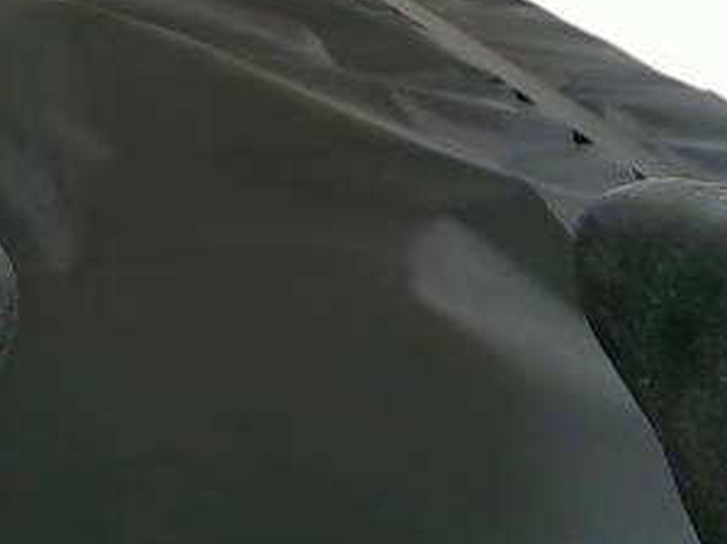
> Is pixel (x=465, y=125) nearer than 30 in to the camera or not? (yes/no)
yes
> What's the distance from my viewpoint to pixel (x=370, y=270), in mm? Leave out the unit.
219
